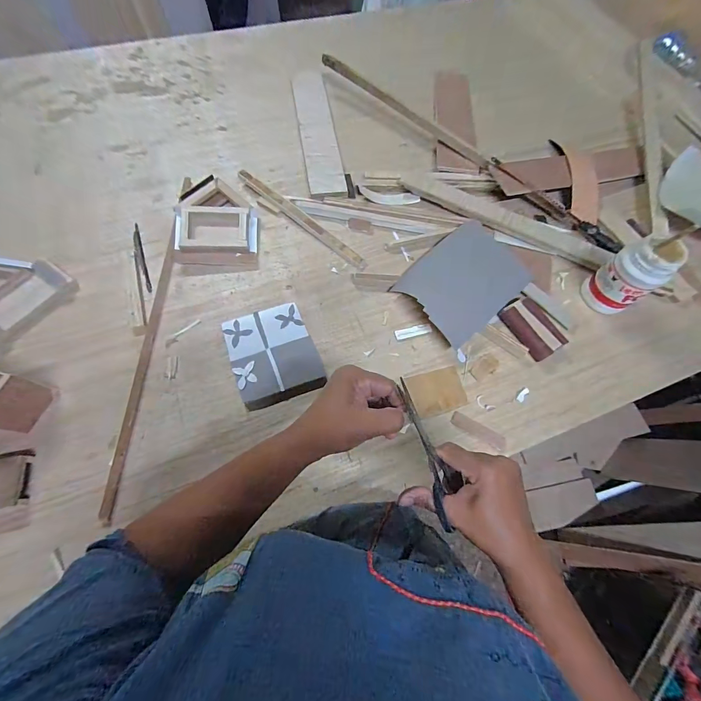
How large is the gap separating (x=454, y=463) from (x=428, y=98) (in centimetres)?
86.3

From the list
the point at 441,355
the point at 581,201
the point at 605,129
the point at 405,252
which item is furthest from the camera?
the point at 605,129

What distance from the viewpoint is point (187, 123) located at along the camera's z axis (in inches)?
28.43

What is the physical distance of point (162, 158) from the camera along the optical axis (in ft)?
2.224

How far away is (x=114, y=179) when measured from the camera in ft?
2.094

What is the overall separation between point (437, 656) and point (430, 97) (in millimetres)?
1008

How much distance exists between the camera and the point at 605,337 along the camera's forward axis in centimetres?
57.6

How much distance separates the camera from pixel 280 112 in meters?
0.744

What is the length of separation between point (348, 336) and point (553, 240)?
1.425 ft

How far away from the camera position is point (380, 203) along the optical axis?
2.134 ft

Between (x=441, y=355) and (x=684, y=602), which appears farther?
(x=684, y=602)

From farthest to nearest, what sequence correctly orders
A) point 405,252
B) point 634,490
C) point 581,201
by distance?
point 634,490 > point 581,201 > point 405,252

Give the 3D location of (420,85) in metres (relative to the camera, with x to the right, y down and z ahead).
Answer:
(0.174, -0.656, 0.812)

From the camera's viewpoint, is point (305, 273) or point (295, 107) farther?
point (295, 107)

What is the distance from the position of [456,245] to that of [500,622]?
0.546 meters

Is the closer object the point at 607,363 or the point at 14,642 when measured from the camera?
the point at 14,642

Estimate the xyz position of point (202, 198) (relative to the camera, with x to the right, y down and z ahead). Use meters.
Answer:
(-0.270, -0.276, 0.596)

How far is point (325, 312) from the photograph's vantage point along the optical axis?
1.829 ft

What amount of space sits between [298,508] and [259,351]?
23.2cm

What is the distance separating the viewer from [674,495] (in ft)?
3.564

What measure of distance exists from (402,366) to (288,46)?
877 millimetres

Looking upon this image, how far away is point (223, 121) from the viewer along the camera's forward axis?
0.735 meters

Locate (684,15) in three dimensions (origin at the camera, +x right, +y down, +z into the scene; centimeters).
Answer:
(99.4, -99.8, 97.7)
